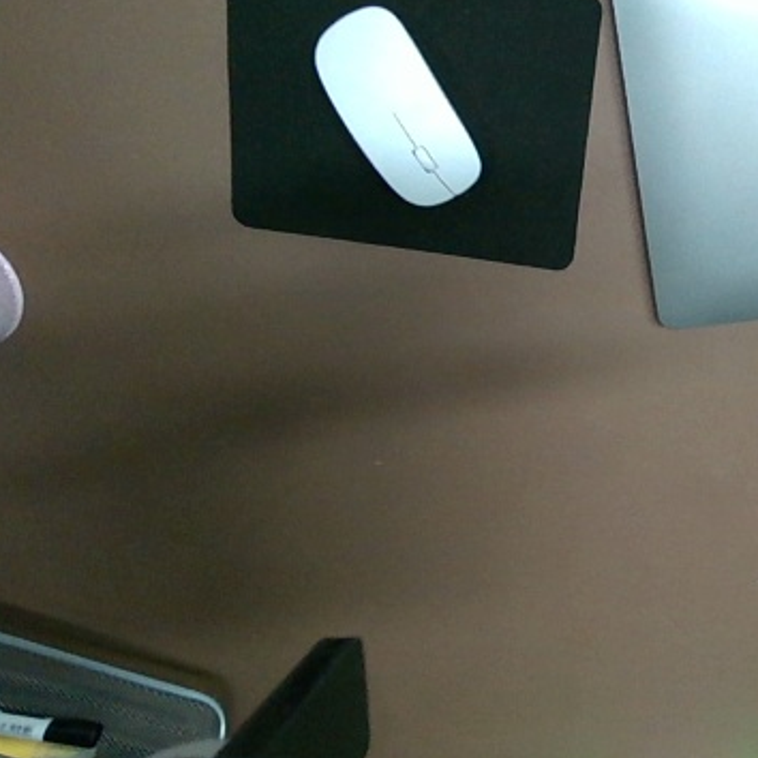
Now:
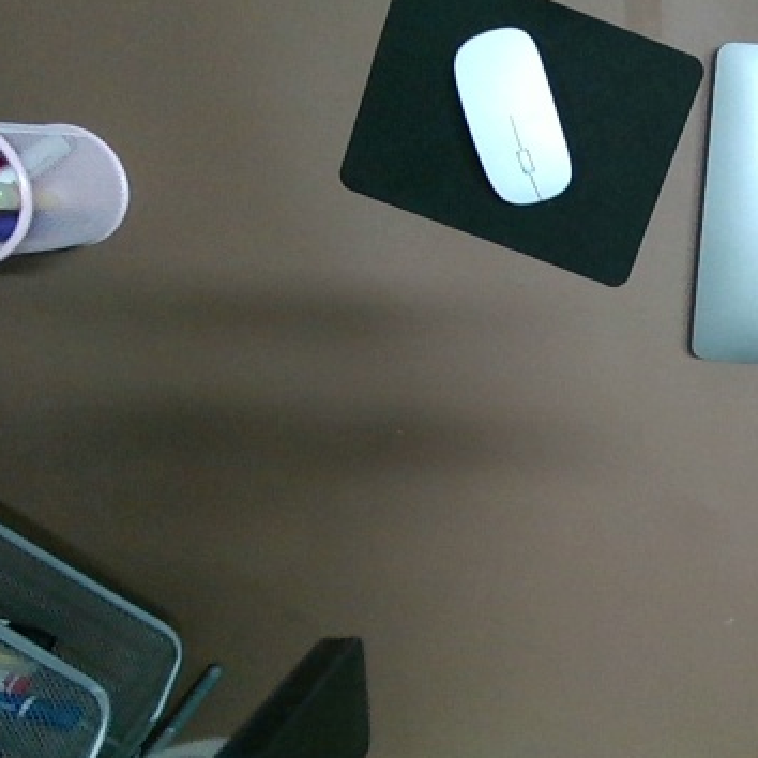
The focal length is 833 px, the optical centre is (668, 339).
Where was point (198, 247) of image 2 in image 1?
[111, 321]
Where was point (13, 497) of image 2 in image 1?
[19, 599]
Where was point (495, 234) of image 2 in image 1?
[417, 241]
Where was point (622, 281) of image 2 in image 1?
[567, 262]
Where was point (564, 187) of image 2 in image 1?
[476, 177]
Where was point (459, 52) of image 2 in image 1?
[318, 48]
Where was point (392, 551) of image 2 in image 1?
[404, 577]
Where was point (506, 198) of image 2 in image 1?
[416, 202]
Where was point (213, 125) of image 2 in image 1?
[81, 189]
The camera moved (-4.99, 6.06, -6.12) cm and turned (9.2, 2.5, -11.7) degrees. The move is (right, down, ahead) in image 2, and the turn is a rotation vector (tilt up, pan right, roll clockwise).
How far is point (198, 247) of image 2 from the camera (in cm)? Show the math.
In image 1: (111, 321)
Lens distortion: small
Without the rotation = (111, 321) rotated by (-9.2, -2.5, 11.7) degrees = (60, 336)
Disparity in x = 60 − 198 = -138 px
Pixels from centre = 60 − 668 = -608 px
Depth = (focal length × move right − pixels from centre × move ahead) / disparity = (833 × (-4.99) − (-608) × (-6.12)) / (-138) = (-4156.67 − 3720.96) / (-138) = -7877.63 / (-138) = 57.1 cm
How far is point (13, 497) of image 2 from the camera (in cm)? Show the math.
In image 1: (19, 599)
Lens distortion: too large to triangulate
Depth by eye ≈ 60.4 cm
